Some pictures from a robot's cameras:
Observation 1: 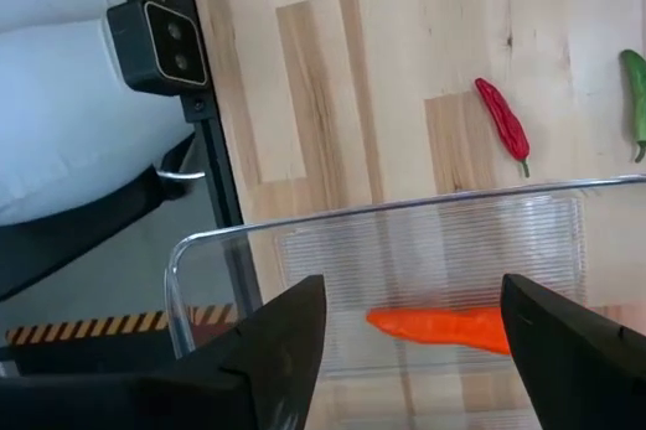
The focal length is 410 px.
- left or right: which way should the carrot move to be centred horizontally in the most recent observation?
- left
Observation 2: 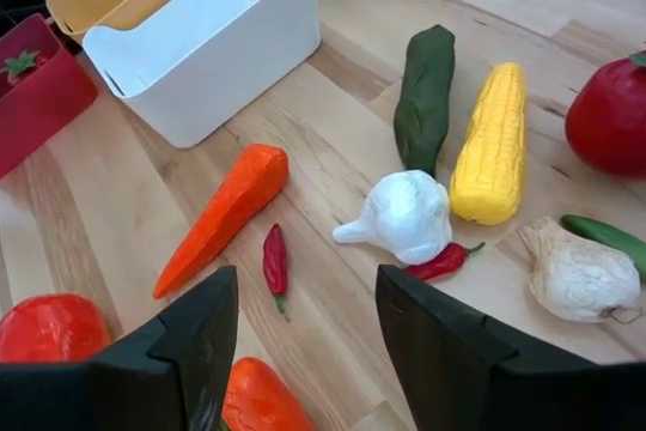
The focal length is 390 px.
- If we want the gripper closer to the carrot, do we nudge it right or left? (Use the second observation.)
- left
